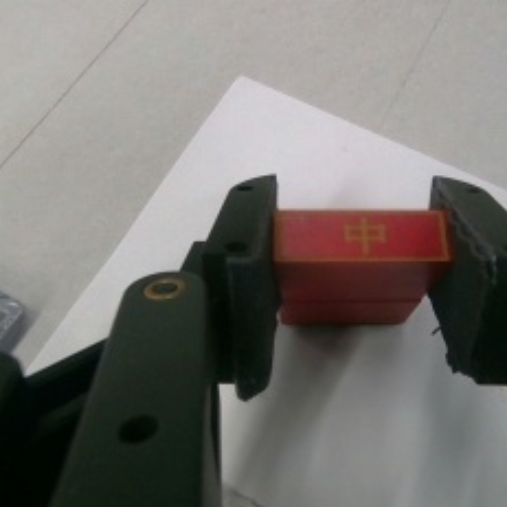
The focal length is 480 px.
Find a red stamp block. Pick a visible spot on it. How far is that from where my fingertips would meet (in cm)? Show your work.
Where the fingertips would meet: at (341, 242), depth ≈ 10.8 cm
Red stamp block: at (361, 266), depth ≈ 9.4 cm
Forward = object depth - fingertip depth = 9.4 - 10.8 = -1.4 cm
Right of the fingertips ≈ 0.3 cm
Down from the fingertips ≈ 0.5 cm
Total distance = √(forward² + right² + down²) = √((-1.4)² + 0.3² + 0.5²) = 1.5 cm
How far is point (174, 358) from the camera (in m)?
0.062
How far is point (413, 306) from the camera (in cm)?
11.5
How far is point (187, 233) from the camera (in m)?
0.132
